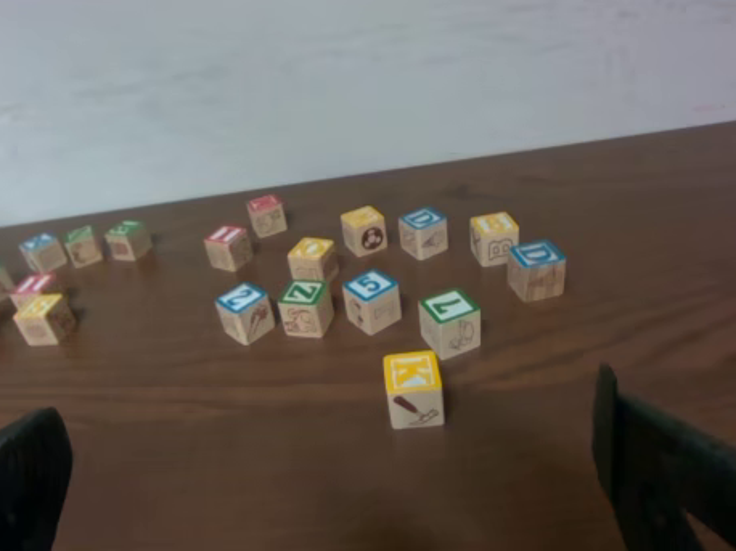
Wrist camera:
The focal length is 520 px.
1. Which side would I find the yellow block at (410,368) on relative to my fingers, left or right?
right
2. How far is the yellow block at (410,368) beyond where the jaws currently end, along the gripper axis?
0.174m
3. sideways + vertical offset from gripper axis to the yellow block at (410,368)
right by 0.050m / down by 0.109m
